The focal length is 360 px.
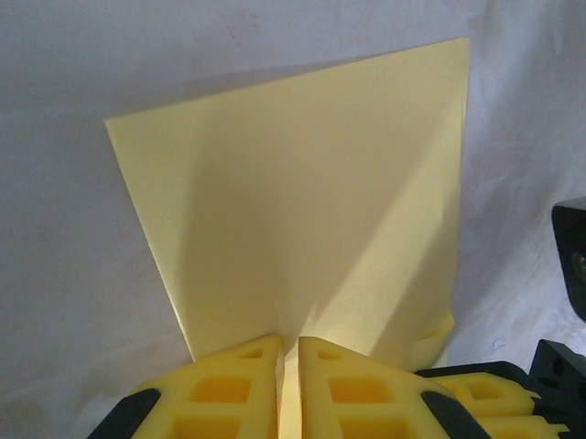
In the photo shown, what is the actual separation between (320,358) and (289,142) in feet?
0.15

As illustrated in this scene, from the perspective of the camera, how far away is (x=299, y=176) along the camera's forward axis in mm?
81

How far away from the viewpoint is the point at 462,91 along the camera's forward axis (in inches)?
4.18

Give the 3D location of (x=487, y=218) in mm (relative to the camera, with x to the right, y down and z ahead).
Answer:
(78, -2, 140)

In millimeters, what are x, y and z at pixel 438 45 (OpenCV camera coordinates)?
(40, -47, 94)

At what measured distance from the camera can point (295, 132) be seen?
0.08m

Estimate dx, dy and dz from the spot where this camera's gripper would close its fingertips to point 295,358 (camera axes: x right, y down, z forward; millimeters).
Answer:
(1, 3, 5)

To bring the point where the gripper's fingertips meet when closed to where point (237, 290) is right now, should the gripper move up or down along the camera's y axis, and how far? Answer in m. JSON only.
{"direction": "up", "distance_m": 0.019}

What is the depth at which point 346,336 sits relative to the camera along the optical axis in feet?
0.36

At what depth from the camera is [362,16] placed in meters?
0.08

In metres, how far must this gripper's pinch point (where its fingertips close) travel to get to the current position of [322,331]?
0.01

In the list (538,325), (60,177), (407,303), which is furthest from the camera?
(538,325)

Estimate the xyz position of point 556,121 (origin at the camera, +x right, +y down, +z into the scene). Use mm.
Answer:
(113, -43, 150)

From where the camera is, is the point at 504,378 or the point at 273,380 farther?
the point at 504,378

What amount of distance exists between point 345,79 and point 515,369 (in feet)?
0.40

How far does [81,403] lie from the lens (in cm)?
6.7

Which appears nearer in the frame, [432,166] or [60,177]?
[60,177]

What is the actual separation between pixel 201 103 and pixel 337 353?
59 millimetres

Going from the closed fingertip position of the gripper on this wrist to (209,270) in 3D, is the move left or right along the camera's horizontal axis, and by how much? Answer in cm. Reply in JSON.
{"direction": "left", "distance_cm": 1.7}

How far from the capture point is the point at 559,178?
171mm

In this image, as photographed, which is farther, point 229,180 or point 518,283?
point 518,283

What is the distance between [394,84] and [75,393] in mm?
96

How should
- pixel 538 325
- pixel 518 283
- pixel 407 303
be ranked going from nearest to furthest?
pixel 407 303 → pixel 518 283 → pixel 538 325

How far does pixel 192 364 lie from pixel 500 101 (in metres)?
0.12

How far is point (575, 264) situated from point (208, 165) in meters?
0.14

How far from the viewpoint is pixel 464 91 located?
0.11 m

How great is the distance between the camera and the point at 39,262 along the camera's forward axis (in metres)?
0.06
